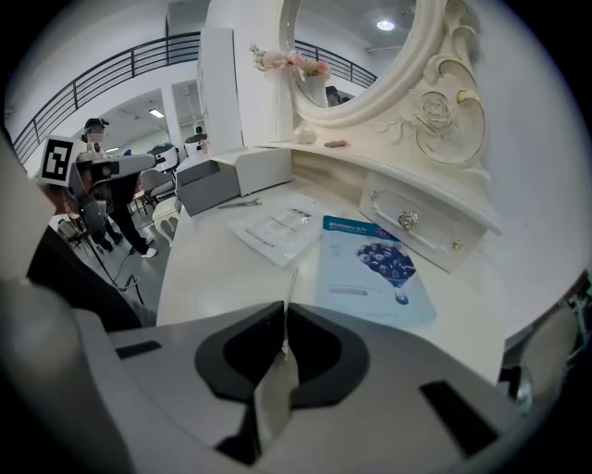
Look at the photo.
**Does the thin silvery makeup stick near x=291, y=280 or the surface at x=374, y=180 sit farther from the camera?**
the surface at x=374, y=180

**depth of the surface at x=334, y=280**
12.6 centimetres

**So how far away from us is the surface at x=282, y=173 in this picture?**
31.5 centimetres

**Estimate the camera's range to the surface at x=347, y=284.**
12.1 centimetres

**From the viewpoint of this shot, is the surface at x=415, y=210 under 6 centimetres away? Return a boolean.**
false

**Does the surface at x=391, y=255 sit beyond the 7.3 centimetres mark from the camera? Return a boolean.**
true

